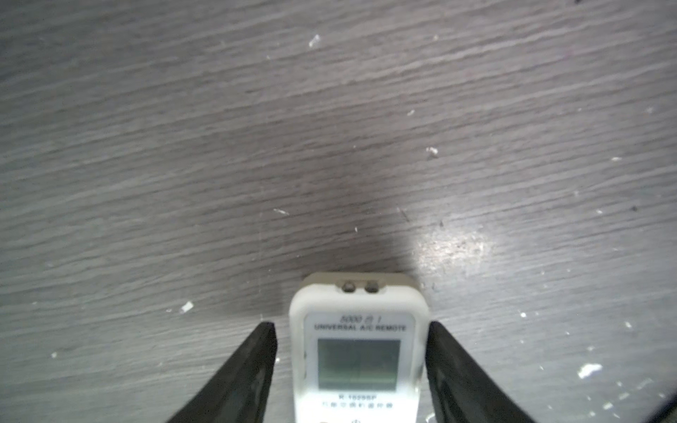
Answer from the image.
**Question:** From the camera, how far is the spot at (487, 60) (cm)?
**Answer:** 7.9

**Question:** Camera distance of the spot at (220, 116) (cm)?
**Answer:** 8.3

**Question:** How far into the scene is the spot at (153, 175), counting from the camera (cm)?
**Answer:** 8.9

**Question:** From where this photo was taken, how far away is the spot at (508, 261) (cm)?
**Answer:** 10.0

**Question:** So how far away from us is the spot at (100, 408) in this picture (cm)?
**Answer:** 12.1

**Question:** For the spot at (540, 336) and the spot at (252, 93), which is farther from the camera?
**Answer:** spot at (540, 336)

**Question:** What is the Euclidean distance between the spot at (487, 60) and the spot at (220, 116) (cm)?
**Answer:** 9.3

